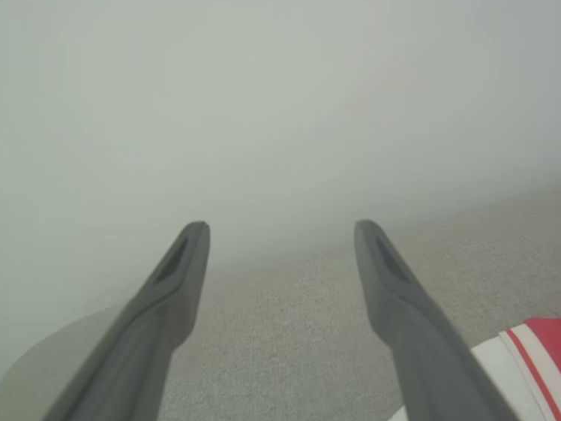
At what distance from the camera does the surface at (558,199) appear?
~354 millimeters
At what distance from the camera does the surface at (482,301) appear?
~271 millimeters
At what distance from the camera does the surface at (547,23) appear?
~423 millimeters
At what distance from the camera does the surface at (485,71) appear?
~450 millimeters
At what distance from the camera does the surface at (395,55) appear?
~438 millimeters
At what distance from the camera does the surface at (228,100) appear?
~460 millimeters
